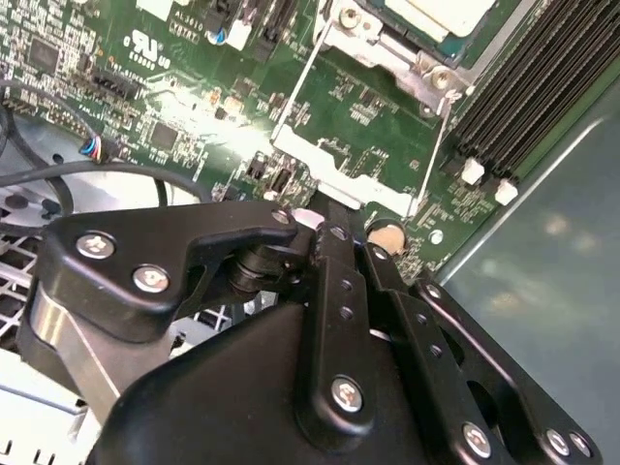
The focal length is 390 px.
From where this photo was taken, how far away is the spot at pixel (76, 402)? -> 15.8 centimeters
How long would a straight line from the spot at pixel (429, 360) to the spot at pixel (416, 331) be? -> 0.9 centimeters
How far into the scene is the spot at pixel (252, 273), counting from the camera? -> 10.9 centimeters
